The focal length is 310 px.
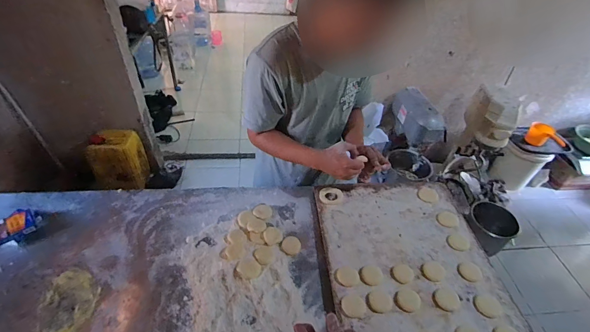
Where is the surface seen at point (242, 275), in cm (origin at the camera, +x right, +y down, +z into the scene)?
(-12.4, 25.6, 72.3)

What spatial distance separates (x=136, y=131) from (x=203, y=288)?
1453mm

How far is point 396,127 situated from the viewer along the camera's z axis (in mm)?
1898

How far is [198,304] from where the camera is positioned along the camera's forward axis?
69.0 centimetres

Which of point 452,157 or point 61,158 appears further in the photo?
point 452,157

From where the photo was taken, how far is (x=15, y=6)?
4.862ft

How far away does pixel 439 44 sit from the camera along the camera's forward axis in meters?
1.718

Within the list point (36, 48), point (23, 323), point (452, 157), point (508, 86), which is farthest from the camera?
point (452, 157)

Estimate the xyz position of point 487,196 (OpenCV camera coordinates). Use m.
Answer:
(1.332, 0.212, 2.140)

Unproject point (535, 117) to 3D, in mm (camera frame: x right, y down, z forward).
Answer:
(1700, -341, 2198)

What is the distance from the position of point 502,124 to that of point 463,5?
0.662 metres

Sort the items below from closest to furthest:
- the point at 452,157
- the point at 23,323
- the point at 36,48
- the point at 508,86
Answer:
the point at 23,323 < the point at 36,48 < the point at 508,86 < the point at 452,157

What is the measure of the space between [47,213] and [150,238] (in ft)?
0.889

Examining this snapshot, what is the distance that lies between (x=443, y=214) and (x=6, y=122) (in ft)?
6.823

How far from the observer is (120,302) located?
68.2 centimetres

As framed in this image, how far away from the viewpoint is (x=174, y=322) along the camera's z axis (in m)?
0.663

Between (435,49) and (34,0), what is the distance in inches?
81.13

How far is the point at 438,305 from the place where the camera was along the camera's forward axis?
717 millimetres

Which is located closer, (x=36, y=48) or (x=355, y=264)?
(x=355, y=264)

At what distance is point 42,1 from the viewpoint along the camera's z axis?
150.8 centimetres

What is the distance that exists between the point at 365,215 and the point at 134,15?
1.933 meters

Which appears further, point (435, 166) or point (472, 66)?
point (435, 166)

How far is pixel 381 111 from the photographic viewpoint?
186.0 centimetres
